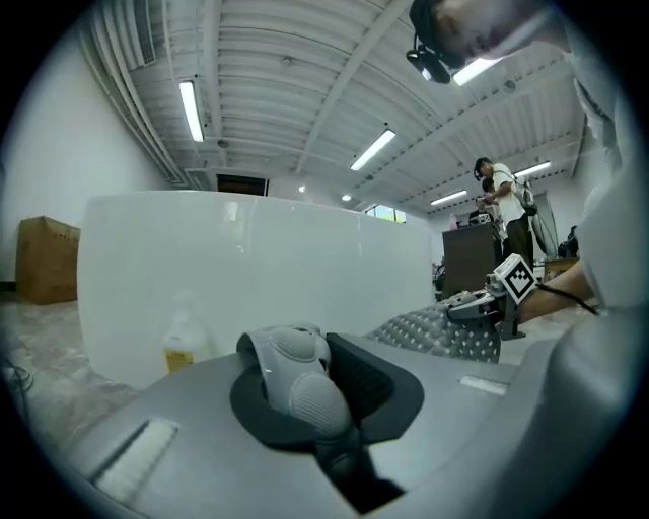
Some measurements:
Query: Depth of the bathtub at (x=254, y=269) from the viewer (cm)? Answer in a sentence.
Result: Its depth is about 36.3 centimeters.
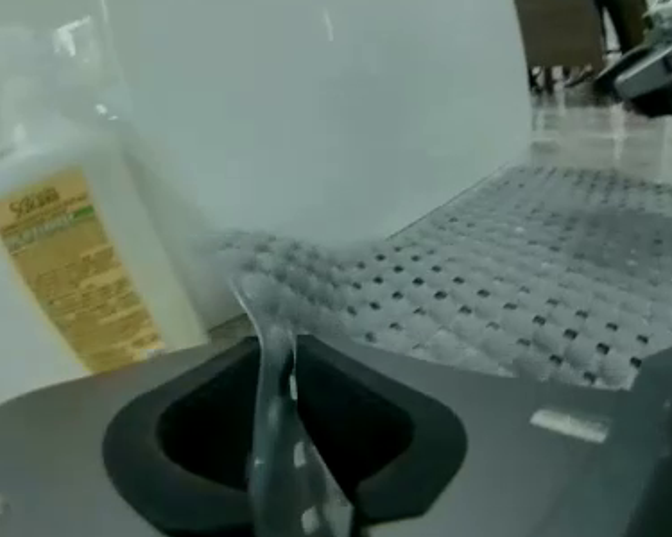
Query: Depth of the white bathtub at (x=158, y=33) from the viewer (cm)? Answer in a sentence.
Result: Its depth is about 13.5 centimeters.
